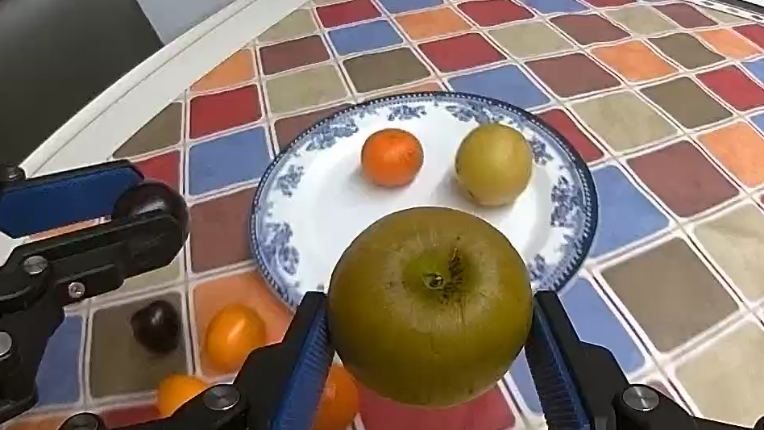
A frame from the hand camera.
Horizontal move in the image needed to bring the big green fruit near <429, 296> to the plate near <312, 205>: left.
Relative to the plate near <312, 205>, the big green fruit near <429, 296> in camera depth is closer.
